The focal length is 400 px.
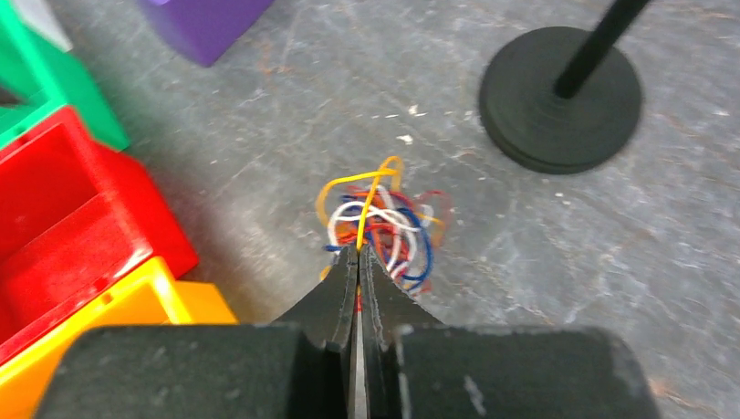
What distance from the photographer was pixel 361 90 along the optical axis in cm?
31.8

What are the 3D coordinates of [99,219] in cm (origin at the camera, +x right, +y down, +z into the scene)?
(-21.6, 0.8, 30.9)

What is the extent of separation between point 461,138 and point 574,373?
283 millimetres

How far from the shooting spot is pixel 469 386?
1.22 inches

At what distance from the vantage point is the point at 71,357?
0.032 m

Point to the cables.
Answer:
(384, 221)

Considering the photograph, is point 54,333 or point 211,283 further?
point 211,283

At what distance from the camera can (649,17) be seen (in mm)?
309

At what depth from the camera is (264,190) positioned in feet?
1.006

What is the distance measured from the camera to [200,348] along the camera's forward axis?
0.107 ft

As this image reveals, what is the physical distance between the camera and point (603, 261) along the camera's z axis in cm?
27.3

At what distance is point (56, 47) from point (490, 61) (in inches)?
13.52

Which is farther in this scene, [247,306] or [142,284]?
[247,306]

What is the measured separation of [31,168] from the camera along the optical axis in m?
0.255

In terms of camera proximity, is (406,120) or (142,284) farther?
(406,120)

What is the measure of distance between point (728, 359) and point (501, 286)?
0.474 feet

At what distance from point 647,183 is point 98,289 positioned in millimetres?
362

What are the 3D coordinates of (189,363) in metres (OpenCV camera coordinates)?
(-0.015, 0.013, 0.032)
